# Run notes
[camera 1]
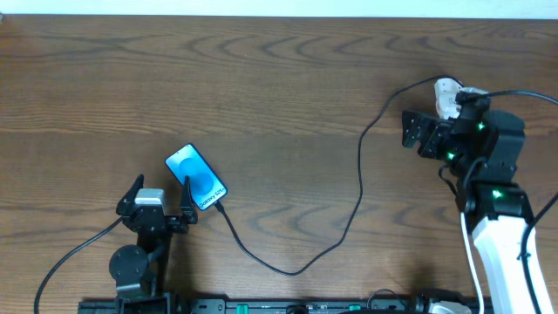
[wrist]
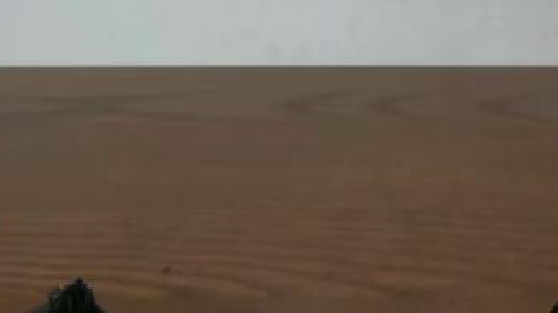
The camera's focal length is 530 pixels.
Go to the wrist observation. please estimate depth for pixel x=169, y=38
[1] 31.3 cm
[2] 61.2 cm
[2]
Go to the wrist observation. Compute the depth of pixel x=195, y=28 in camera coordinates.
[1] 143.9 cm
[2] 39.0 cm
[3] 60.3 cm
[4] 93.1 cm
[3]
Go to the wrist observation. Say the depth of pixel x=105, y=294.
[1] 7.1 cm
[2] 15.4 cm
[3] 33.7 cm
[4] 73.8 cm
[3]
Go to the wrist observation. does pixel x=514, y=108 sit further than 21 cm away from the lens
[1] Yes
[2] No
[1]
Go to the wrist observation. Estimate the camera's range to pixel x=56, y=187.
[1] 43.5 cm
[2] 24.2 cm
[1]
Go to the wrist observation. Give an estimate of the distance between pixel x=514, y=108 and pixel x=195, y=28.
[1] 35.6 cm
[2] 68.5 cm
[1]
